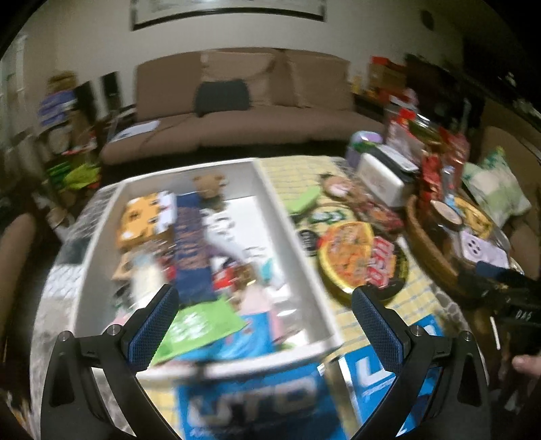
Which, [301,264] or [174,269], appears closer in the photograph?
[301,264]

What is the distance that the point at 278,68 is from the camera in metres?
1.266

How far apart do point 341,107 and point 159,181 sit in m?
1.558

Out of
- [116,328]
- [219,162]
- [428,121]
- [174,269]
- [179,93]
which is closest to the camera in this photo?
[116,328]

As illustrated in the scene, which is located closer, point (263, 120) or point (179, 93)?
point (263, 120)

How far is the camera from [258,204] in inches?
18.42

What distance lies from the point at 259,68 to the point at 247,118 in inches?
20.31

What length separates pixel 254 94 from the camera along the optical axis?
1277mm

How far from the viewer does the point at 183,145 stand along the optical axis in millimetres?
983

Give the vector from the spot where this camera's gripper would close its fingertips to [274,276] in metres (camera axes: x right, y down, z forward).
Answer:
(0.014, 0.048, 0.206)

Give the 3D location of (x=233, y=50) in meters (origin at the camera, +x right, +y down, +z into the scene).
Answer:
(-0.242, -1.304, 1.146)

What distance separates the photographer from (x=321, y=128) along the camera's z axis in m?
1.108

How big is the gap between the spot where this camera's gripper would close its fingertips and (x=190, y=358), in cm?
13.5

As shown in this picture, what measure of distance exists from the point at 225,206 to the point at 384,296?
374mm

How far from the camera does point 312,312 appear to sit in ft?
0.761

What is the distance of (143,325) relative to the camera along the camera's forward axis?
0.069 metres

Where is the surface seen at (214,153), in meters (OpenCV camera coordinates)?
(-0.279, -0.391, 1.068)

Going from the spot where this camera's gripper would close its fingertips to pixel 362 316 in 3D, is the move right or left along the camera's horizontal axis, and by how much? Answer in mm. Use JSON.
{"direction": "right", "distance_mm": 50}

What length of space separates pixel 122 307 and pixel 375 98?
7.260 ft

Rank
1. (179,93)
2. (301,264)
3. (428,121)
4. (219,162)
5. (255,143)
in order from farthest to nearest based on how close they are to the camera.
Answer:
(179,93)
(255,143)
(428,121)
(219,162)
(301,264)

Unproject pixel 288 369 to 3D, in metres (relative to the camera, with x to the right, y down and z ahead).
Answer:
(0.024, 0.156, 0.187)

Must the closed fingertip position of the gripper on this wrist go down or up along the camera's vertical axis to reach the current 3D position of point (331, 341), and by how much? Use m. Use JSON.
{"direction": "down", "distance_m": 0.078}

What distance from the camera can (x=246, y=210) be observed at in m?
0.469

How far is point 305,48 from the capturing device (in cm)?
133.4

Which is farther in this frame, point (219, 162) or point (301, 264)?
point (219, 162)

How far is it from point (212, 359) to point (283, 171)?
53.8cm

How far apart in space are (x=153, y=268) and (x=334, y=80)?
176.0 centimetres
